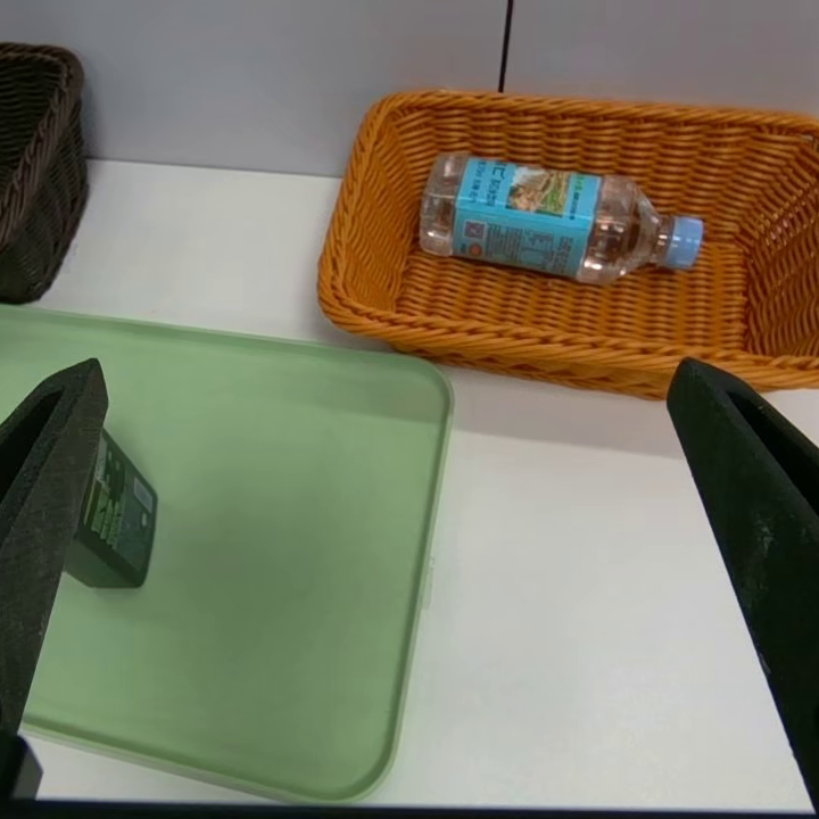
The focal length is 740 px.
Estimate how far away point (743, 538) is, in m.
0.09
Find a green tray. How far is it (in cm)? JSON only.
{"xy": [221, 672], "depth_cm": 41.1}
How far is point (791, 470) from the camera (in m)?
0.09
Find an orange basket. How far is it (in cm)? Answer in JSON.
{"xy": [772, 308], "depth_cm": 45.1}
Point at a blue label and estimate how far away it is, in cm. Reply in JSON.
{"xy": [524, 206], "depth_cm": 46.1}
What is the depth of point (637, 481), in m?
0.44
